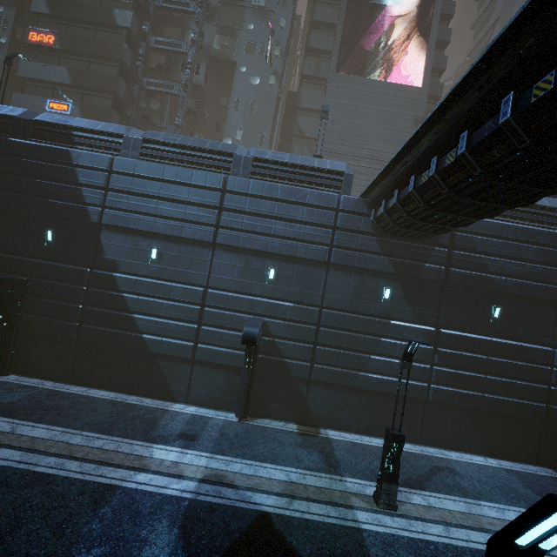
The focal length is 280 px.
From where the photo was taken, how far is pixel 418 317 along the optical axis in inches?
565

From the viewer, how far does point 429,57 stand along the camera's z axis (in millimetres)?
26172

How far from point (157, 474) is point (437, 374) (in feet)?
42.7

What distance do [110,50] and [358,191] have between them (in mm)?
25300

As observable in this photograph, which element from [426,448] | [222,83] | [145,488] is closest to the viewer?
[145,488]

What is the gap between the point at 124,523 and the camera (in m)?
7.09

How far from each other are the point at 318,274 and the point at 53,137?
52.3 feet

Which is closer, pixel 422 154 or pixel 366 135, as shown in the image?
pixel 422 154

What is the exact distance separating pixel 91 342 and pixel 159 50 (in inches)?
1078

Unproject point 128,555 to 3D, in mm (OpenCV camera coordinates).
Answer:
(-3411, 6298, 6328)

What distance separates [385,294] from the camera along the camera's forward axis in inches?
563

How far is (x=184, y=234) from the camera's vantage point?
1430 centimetres

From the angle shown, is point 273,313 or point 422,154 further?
point 273,313

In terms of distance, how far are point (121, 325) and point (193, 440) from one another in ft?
22.3

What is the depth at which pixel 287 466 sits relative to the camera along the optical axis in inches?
416

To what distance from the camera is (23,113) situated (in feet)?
50.4

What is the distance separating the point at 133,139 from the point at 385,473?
61.7 feet

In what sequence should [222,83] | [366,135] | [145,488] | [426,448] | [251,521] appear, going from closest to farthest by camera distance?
[251,521]
[145,488]
[426,448]
[366,135]
[222,83]

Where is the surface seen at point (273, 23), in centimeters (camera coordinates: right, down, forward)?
(-48, -2544, 2783)

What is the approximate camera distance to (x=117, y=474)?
8.67m

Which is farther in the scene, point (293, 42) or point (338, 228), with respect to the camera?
point (293, 42)

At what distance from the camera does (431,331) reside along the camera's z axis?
14.1 metres

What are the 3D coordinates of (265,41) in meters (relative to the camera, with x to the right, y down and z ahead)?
(-1.34, -23.64, 27.77)
